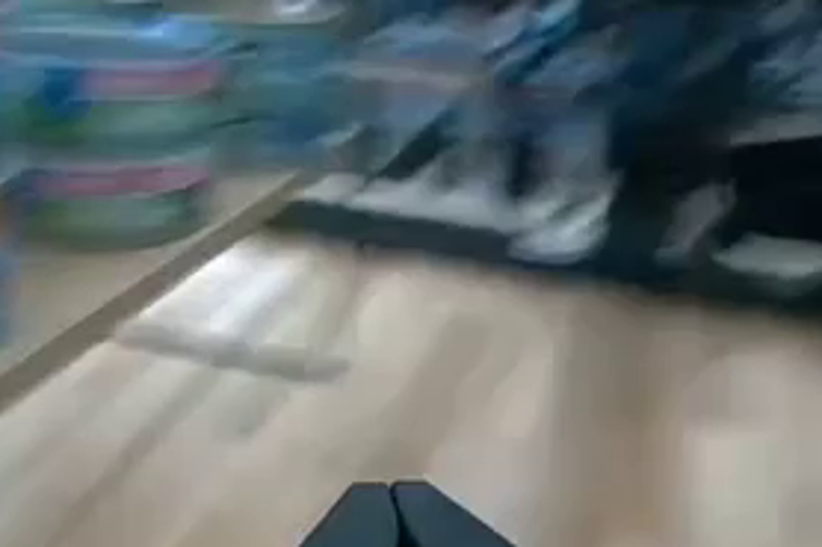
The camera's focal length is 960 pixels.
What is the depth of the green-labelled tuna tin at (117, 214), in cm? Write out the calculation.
True span ≈ 2.8 cm
Edge pixels: (114, 162), (119, 248)
Span in pixels = √((119 - 114)² + (248 - 162)²) = 86 px
Distance = focal length · true span / span in pixels = 960 · 2.8 / 86 = 31.3 cm
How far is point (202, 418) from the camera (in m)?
0.51
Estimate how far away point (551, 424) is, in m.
0.53
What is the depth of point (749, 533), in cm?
44.1
